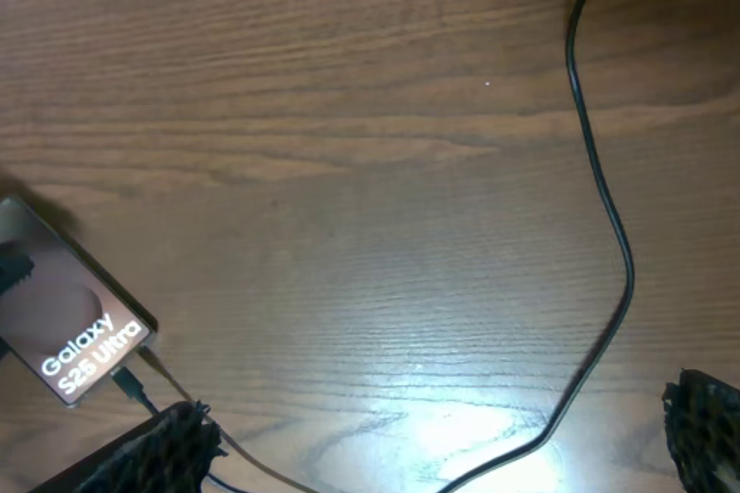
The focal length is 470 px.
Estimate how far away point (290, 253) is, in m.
0.337
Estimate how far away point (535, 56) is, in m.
0.293
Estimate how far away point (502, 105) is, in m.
0.300
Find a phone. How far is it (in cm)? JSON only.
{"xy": [72, 324], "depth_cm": 36.4}
